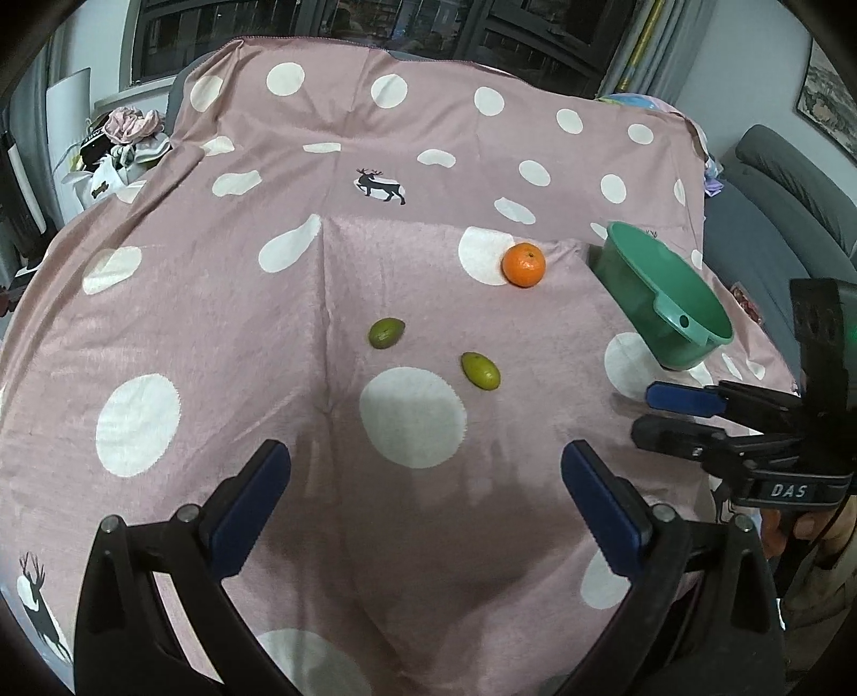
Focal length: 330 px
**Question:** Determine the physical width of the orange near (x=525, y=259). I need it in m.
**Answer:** 0.042

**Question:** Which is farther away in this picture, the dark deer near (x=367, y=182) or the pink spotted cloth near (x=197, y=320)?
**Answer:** dark deer

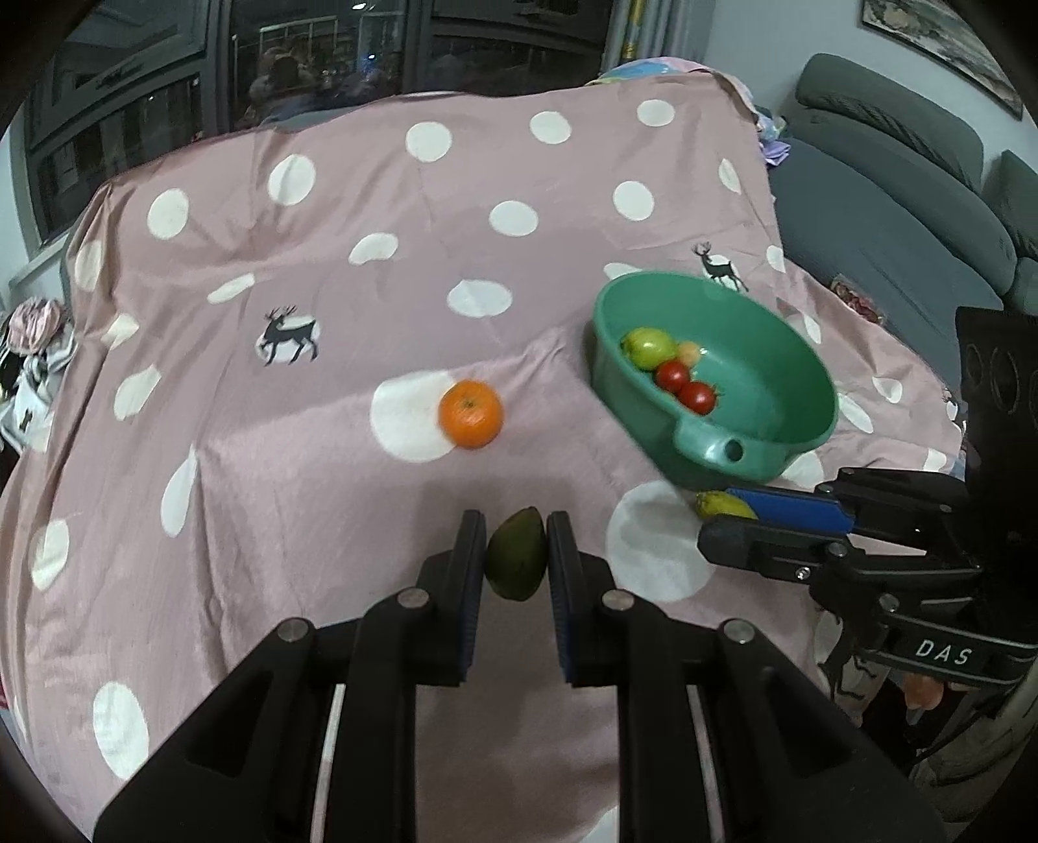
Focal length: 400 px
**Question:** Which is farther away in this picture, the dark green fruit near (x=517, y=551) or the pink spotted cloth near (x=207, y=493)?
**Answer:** pink spotted cloth

